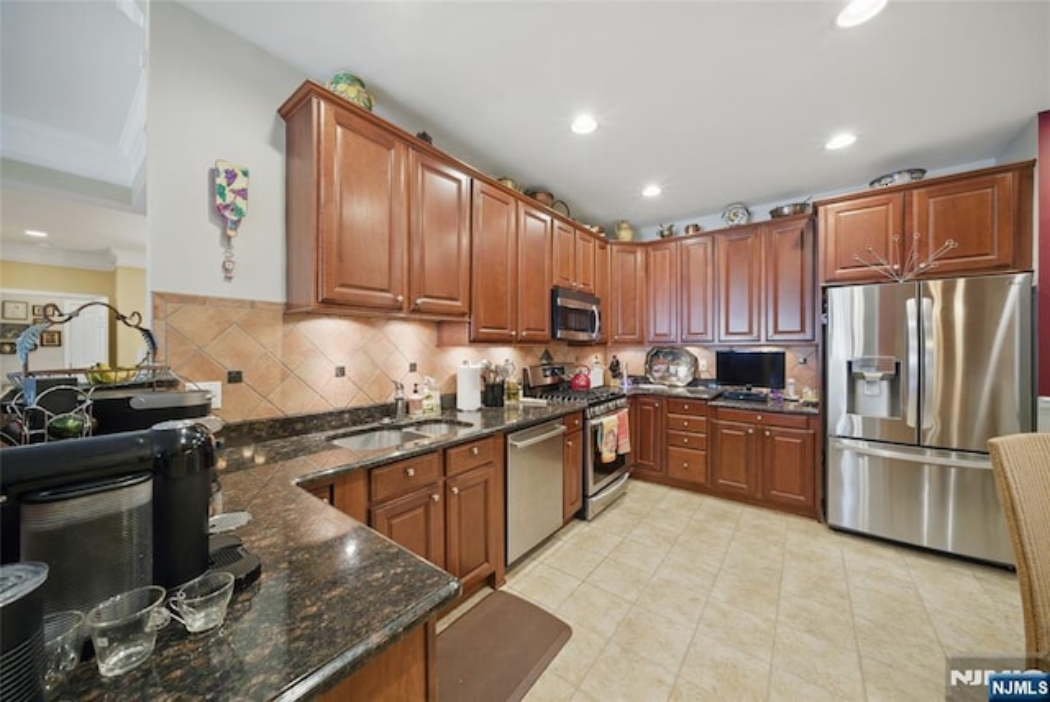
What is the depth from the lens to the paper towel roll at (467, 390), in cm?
255.9
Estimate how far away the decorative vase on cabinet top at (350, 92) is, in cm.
184.3
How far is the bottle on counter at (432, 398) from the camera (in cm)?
241.8
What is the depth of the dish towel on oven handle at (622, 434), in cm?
320.1
